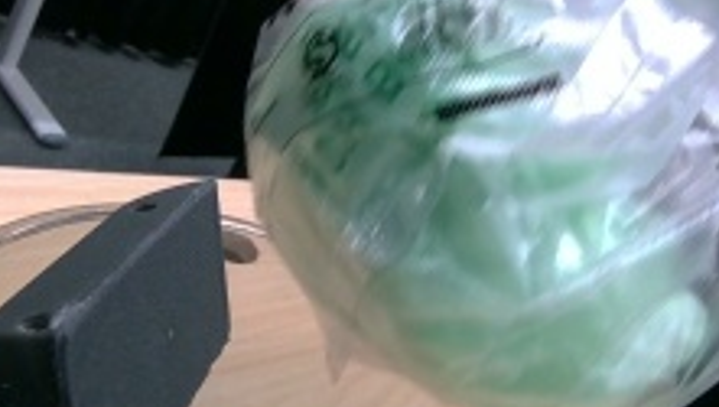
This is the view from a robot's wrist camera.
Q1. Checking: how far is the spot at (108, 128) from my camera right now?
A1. 85.6 inches.

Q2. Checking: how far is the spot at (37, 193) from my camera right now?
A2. 19.1 inches.

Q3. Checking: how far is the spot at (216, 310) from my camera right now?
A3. 3.9 inches.

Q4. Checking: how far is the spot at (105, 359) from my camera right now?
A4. 2.7 inches.

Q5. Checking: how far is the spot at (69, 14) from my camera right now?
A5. 100.7 inches.

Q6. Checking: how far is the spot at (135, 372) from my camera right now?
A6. 3.0 inches.

